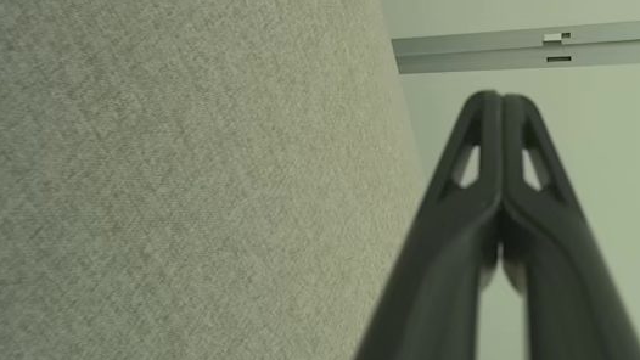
In three-dimensional space, how far apart are the spot at pixel (355, 169) and the spot at pixel (605, 159)? In metres, please. Format: JSON Answer: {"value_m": 0.493}
Distance of the spot at pixel (605, 159) from the lens? In metres, please. Format: JSON Answer: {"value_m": 0.699}
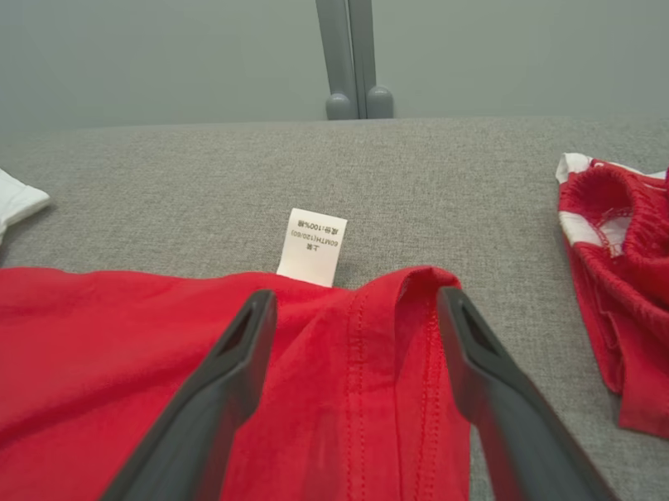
In three-dimensional space, how far apart are the white label at (311, 247) and the spot at pixel (160, 45)? In metres, please. Format: JSON Answer: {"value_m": 0.521}
Distance of the red jersey at (61, 360) from the lens? In metres, please. Format: JSON Answer: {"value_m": 0.167}
